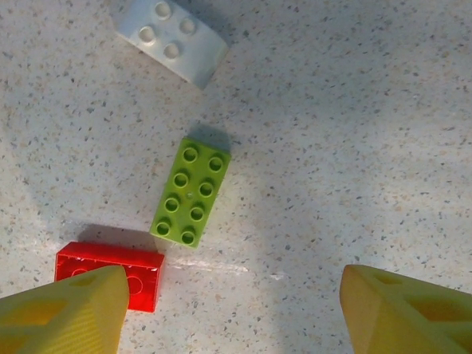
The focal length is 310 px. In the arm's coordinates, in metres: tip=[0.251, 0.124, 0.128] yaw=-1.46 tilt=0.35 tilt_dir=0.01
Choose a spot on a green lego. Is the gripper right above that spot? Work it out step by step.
Green lego: at (200, 166)
Going straight down, the gripper lands at: (226, 198)
Error right in the picture ≈ -0.015 m
Error up in the picture ≈ 0.024 m
Picture right, in the arm's axes = (cos(yaw), sin(yaw)) = (cos(-1.46), sin(-1.46)) = (0.111, -0.994)
Picture up, in the arm's axes = (-sin(yaw), cos(yaw)) = (0.994, 0.111)
Move = error right × picture right + error up × picture up = -0.015 × (0.111, -0.994) + 0.024 × (0.994, 0.111) = (0.022, 0.018) m
New position = tip + move = (0.251, 0.124) + (0.022, 0.018) = (0.273, 0.142) m
Length of the move = √(0.022² + 0.018²) = 0.028 m
Lined up (within 0.02 m)? 0.028 ≥ 0.02, so no
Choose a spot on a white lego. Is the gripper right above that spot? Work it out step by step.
White lego: at (156, 25)
Going straight down, the gripper lands at: (226, 198)
Error right in the picture ≈ -0.038 m
Error up in the picture ≈ 0.105 m
Picture right, in the arm's axes = (cos(yaw), sin(yaw)) = (cos(-1.46), sin(-1.46)) = (0.111, -0.994)
Picture up, in the arm's axes = (-sin(yaw), cos(yaw)) = (0.994, 0.111)
Move = error right × picture right + error up × picture up = -0.038 × (0.111, -0.994) + 0.105 × (0.994, 0.111) = (0.100, 0.049) m
New position = tip + move = (0.251, 0.124) + (0.100, 0.049) = (0.351, 0.173) m
Length of the move = √(0.100² + 0.049²) = 0.111 m
Lined up (within 0.02 m)? 0.111 ≥ 0.02, so no
